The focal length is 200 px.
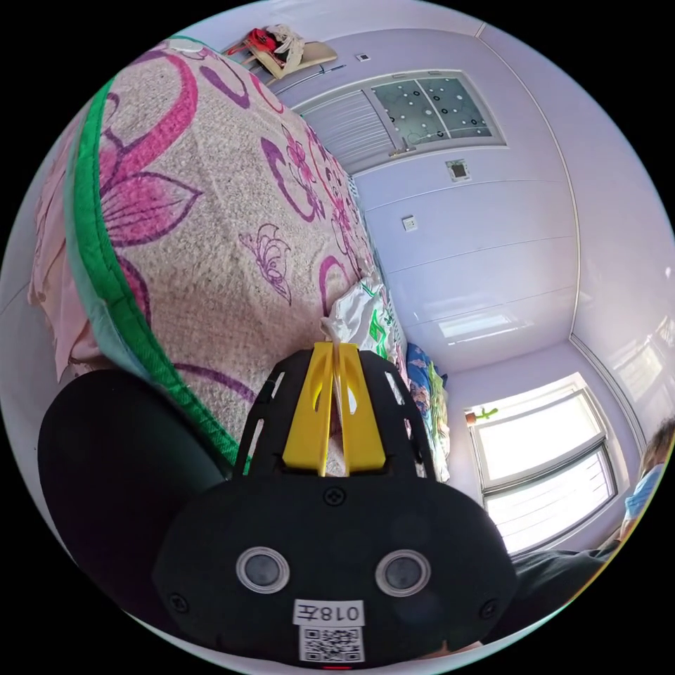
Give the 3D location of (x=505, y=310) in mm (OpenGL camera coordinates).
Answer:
(1885, 386, -1759)

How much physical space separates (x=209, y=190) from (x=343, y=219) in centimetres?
60.0

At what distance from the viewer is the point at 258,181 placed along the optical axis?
0.147m

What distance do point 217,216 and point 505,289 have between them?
2.464 metres

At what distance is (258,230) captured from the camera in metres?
0.148

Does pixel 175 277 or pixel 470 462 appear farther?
pixel 470 462

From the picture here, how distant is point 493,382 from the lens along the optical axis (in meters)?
2.008

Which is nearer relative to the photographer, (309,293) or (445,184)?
(309,293)

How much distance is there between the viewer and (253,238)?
0.144 metres

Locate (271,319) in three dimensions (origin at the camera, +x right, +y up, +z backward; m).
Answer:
(-0.059, 0.021, -0.164)

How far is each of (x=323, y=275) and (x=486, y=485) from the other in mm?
2215

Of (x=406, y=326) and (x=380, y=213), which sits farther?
(x=406, y=326)

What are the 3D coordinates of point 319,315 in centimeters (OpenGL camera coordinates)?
(-2.6, 3.8, -25.3)

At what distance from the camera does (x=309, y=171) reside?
0.358 m

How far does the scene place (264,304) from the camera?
0.157 metres

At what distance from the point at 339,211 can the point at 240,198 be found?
56.0 centimetres

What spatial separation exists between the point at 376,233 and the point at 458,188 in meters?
0.904

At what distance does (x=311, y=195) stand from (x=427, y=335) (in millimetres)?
2133

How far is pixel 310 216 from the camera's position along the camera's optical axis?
27.0 centimetres

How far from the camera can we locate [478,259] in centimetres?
156.1

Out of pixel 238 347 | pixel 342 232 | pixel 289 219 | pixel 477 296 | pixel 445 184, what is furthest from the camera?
pixel 477 296

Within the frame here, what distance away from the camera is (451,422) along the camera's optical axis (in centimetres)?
186.7

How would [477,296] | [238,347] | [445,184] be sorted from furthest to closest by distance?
1. [477,296]
2. [445,184]
3. [238,347]
